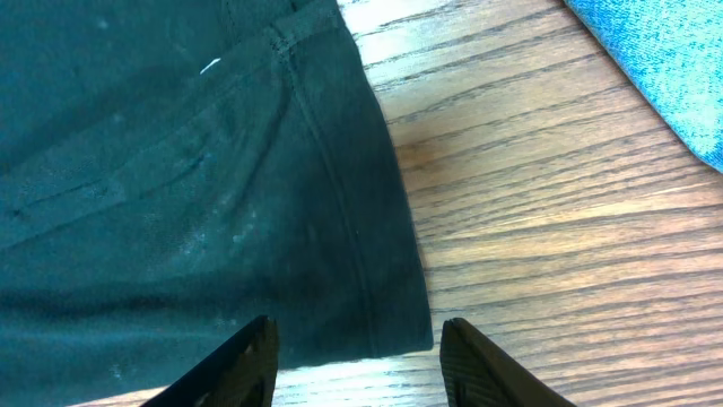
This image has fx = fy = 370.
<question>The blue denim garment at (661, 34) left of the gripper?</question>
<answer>No.</answer>
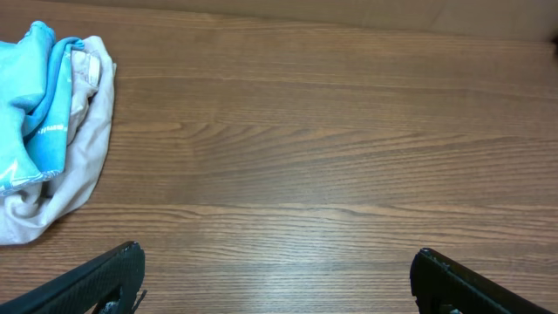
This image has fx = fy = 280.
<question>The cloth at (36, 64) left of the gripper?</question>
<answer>Yes.</answer>
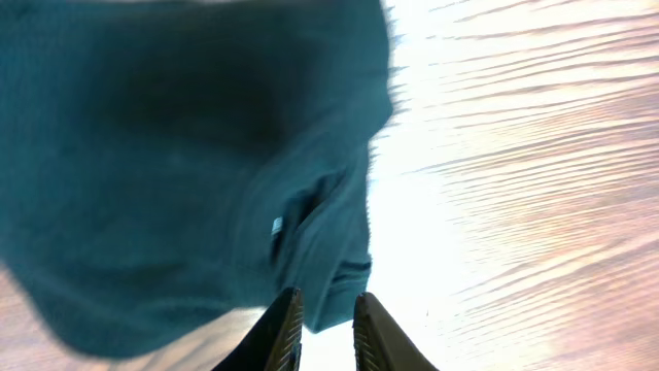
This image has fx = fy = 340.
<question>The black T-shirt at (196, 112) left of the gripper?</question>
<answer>Yes.</answer>
